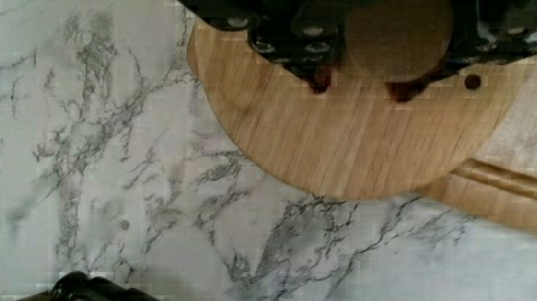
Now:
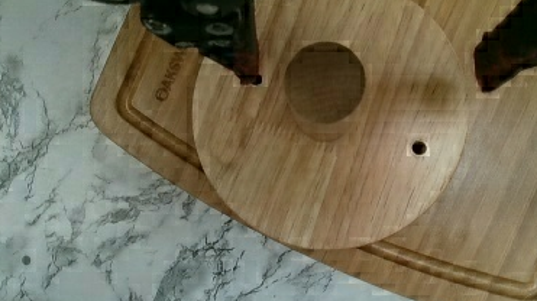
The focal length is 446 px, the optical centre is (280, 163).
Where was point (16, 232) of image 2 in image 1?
[113, 196]
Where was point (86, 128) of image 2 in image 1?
[181, 82]
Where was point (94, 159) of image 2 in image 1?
[191, 115]
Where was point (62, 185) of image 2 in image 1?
[159, 144]
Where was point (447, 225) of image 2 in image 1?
out of view
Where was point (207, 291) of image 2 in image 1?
[318, 249]
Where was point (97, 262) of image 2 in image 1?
[199, 223]
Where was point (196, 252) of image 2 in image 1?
[303, 207]
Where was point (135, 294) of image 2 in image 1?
[240, 255]
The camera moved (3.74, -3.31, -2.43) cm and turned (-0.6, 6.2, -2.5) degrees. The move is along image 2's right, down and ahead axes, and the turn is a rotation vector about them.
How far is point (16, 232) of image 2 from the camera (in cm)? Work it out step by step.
Same point in image 1: (113, 196)
Lens distortion: small
With the camera's turn undone = (113, 196) rotated by (0.6, -6.2, 2.5) degrees = (54, 184)
Parallax in y = 184 - 232 = -48 px
Pixels from centre = 184 - 163 = 21 px
Depth = (focal length * move down - pixels from centre * move ahead) / parallax = (446 * (-3.31) - 21 * (-2.43)) / (-48) = (-1476.26 - (-51.03)) / (-48) = -1425.23 / (-48) = 29.7 cm
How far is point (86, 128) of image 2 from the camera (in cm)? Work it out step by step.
Same point in image 1: (181, 82)
Lens distortion: small
With the camera's turn undone = (181, 82) rotated by (0.6, -6.2, 2.5) degrees = (133, 69)
Parallax in y = 69 - 128 = -59 px
Pixels from centre = 69 - 163 = -94 px
Depth = (focal length * move down - pixels from centre * move ahead) / parallax = (446 * (-3.31) - (-94) * (-2.43)) / (-59) = (-1476.26 - 228.42) / (-59) = -1704.68 / (-59) = 28.9 cm
